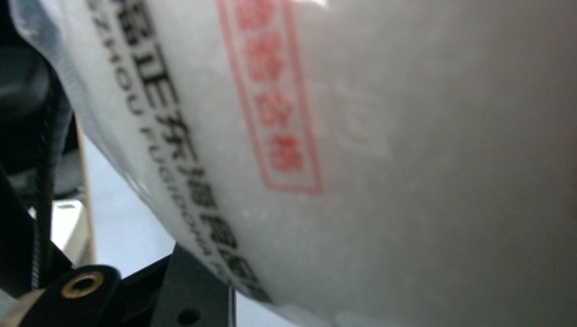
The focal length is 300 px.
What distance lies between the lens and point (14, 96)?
0.618 feet

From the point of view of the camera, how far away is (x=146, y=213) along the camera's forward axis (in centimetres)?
21.4

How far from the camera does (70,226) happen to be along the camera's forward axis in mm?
941

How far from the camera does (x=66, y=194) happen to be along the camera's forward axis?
3.430ft

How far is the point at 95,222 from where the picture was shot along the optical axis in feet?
0.710

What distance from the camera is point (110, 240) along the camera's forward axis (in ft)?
0.670

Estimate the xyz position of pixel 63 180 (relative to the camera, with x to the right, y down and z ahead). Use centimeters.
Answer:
(-79.8, 6.2, 104.2)

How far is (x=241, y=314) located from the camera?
6.27 inches

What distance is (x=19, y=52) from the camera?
0.218 meters

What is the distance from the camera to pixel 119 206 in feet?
0.726
